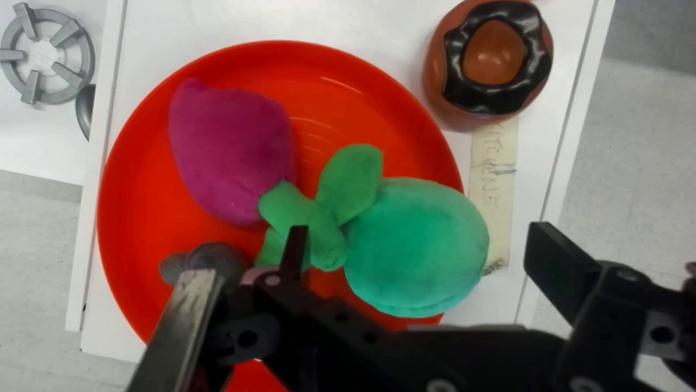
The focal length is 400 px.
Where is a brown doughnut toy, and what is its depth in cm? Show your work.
Pixel: (492, 57)
Endpoints: (424, 64), (551, 64)
Apparent size = 551 - 424 = 127 px
True size ≈ 5.8 cm
Depth = focal length · true size / apparent size = 400 · 5.8 / 127 = 18.3 cm
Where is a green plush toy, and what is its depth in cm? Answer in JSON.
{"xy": [416, 250], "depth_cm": 15.9}
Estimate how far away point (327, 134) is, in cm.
21.7
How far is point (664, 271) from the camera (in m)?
1.124
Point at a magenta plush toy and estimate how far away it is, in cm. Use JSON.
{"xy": [230, 152], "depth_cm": 17.3}
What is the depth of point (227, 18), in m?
0.211
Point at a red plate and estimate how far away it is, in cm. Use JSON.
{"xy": [130, 163], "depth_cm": 20.4}
